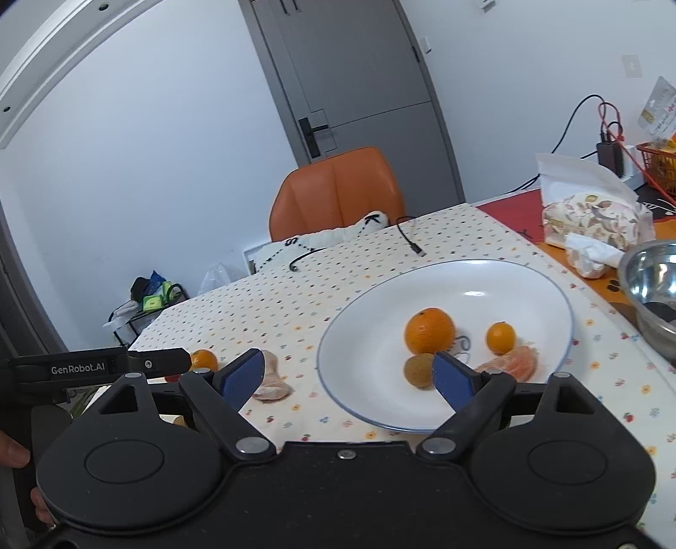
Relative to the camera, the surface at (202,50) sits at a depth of 5 ft.
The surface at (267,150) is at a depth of 6 ft.
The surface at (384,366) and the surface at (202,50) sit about 7 ft from each other.
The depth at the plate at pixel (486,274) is 1 ft.
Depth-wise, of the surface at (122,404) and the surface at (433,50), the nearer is the surface at (122,404).
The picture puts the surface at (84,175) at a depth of 5 ft.
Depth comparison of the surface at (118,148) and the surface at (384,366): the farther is the surface at (118,148).
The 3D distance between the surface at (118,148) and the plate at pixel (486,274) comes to 7 ft.
